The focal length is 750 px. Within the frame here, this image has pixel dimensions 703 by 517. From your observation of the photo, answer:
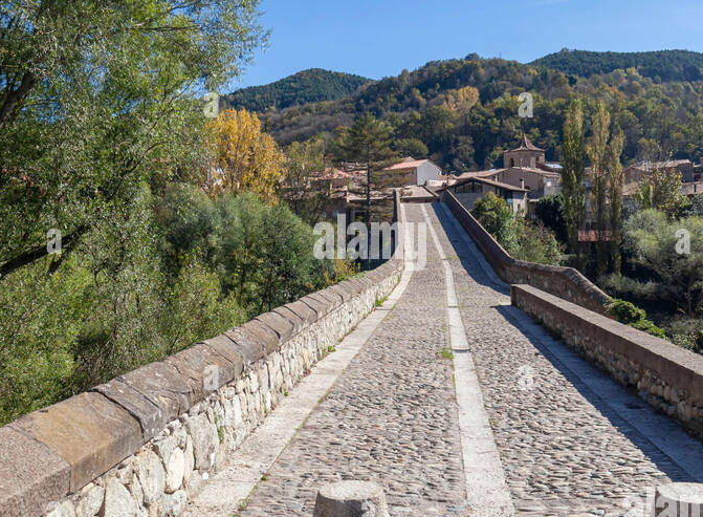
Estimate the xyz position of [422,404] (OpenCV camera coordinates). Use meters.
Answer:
(0.80, 1.64, 8.36)

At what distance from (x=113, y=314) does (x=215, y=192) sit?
26.2 metres

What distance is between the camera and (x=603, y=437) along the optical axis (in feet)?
22.2

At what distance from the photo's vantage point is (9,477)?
2.93 meters

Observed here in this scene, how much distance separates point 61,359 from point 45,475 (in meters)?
5.49

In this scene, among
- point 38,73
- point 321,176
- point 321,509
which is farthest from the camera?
point 321,176

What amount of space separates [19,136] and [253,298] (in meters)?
16.8

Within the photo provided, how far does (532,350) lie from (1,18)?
9044 millimetres

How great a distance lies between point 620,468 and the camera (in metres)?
5.78

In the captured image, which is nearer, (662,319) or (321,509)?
(321,509)

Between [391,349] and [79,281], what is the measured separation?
210 inches

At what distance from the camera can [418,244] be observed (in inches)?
1737

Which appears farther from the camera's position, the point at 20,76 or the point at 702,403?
the point at 20,76

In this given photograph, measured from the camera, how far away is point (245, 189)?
38.6 m

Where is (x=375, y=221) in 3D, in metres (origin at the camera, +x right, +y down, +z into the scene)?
(1.74, -2.55, 53.52)

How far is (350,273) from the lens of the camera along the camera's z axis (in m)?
33.8

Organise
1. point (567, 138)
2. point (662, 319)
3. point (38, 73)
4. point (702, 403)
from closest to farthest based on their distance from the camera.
point (702, 403) < point (38, 73) < point (662, 319) < point (567, 138)

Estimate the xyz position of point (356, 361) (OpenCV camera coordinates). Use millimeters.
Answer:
(85, 1576, 11395)

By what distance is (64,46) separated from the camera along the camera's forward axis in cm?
814

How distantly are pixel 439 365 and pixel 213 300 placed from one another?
582 centimetres

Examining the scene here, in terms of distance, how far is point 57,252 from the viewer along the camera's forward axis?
29.9 ft

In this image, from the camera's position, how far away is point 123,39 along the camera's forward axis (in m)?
9.01

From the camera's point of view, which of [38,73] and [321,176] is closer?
[38,73]
